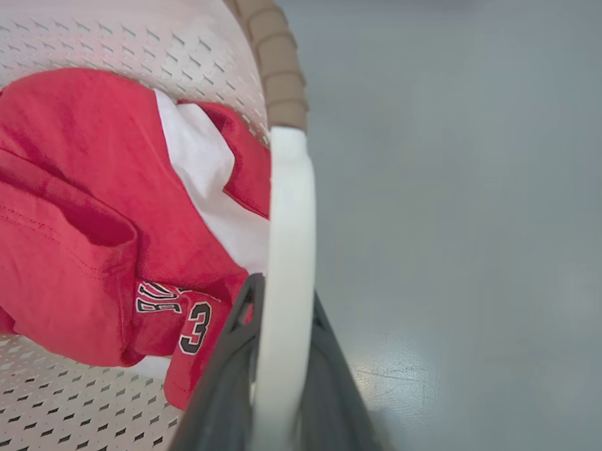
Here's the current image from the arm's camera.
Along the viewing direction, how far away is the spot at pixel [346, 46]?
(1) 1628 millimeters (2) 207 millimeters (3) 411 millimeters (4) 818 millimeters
(3)
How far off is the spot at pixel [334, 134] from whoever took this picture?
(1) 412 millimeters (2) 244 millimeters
(1)
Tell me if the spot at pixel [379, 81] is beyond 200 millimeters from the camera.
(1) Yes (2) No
(1)
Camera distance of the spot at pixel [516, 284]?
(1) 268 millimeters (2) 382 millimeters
(2)
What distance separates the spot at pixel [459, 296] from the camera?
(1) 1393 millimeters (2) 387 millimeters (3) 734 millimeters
(2)
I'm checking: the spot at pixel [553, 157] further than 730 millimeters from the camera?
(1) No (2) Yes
(1)
